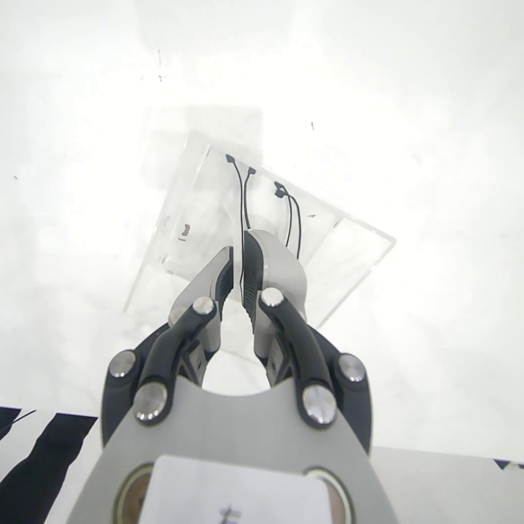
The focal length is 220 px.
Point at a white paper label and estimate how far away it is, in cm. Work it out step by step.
Position in the image: (237, 496)
Edges: (147, 490), (328, 490)
Span in pixels = 328 - 147 = 181 px
Real span ≈ 3.6 cm
Distance from the camera = focal length · real span / span in pixels = 220 · 3.6 / 181 = 4.4 cm
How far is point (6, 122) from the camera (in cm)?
11.4
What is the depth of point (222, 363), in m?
0.183
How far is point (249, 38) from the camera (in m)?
0.098
